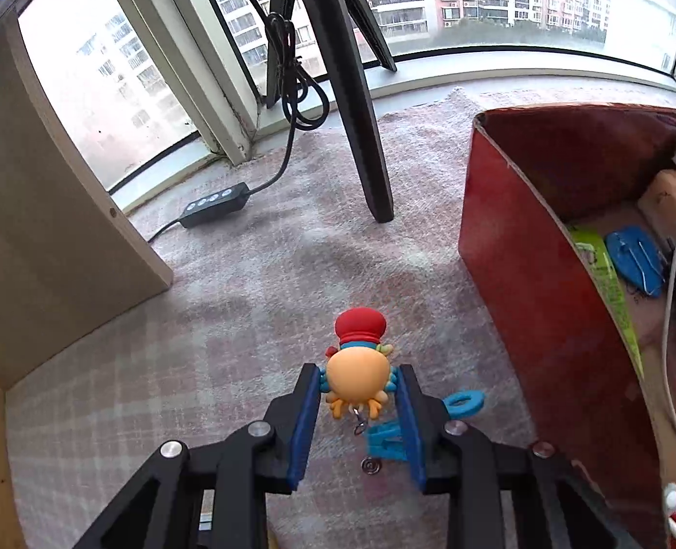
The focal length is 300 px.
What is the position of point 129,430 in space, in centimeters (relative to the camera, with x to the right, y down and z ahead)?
(-15.8, 11.1, 15.8)

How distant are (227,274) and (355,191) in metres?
0.104

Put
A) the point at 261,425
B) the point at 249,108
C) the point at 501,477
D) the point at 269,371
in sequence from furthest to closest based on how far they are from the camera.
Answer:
1. the point at 249,108
2. the point at 269,371
3. the point at 261,425
4. the point at 501,477

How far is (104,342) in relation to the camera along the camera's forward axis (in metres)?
0.205

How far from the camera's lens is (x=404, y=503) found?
10.6 cm

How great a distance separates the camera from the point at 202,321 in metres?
0.183

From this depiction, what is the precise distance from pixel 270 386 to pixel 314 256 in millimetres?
81

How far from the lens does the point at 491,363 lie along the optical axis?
0.418 ft

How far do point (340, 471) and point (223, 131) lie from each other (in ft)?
0.878

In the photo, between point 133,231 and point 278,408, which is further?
point 133,231

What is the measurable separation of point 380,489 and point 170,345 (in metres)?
0.163

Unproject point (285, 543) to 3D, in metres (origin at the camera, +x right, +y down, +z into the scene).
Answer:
(-0.030, 0.138, 0.105)

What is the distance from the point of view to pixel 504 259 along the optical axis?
0.329 feet

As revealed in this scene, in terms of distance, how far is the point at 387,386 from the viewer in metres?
0.110

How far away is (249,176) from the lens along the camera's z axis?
0.244 metres

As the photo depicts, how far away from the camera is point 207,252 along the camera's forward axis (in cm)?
21.2

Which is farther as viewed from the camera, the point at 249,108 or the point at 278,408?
the point at 249,108
